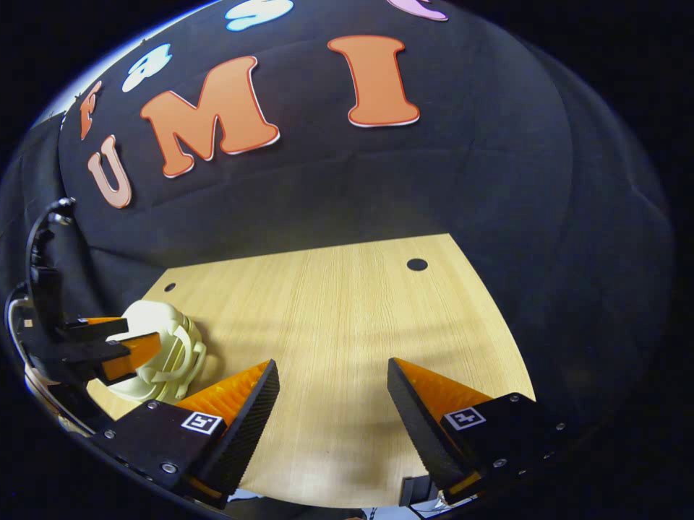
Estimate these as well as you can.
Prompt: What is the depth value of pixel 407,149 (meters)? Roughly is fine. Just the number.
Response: 0.48

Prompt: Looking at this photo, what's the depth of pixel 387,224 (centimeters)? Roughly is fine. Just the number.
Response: 65

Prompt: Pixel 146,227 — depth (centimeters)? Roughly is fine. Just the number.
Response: 60

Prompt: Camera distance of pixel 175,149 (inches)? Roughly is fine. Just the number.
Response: 17

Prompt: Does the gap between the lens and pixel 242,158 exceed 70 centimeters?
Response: No

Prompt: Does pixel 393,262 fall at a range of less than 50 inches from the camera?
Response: Yes

